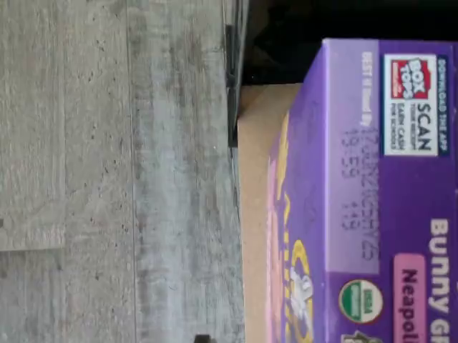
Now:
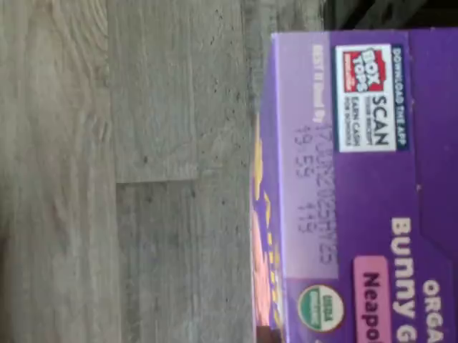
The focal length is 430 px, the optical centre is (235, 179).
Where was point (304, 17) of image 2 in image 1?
[203, 49]
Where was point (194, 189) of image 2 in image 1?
[60, 260]
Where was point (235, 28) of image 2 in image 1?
[120, 62]
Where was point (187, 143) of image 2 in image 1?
[54, 202]
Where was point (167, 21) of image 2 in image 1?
[36, 54]
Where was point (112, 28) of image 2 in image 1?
out of view
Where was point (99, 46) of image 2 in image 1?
out of view
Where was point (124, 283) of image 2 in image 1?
out of view
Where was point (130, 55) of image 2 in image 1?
out of view
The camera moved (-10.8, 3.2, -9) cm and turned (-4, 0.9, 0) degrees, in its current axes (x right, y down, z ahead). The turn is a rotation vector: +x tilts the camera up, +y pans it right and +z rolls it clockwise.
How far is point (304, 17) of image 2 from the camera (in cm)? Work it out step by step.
Match in image 1: (203, 49)
Lens distortion: small
With the camera's turn undone = (203, 49) rotated by (4, -0.9, 0) degrees = (195, 15)
Parallax in x = 195 - 304 = -109 px
Pixels from centre = 195 - 235 = -40 px
Depth = (focal length * move right - pixels from centre * move ahead) / parallax = (430 * (-10.8) - (-40) * (-9)) / (-109) = (-4644 - 360) / (-109) = -5004 / (-109) = 45.9 cm
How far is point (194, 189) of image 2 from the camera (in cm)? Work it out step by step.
Match in image 1: (60, 260)
Lens distortion: small
With the camera's turn undone = (60, 260) rotated by (4, -0.9, 0) degrees = (54, 230)
Parallax in x = 54 - 194 = -140 px
Pixels from centre = 54 - 235 = -181 px
Depth = (focal length * move right - pixels from centre * move ahead) / parallax = (430 * (-10.8) - (-181) * (-9)) / (-140) = (-4644 - 1629) / (-140) = -6273 / (-140) = 44.8 cm
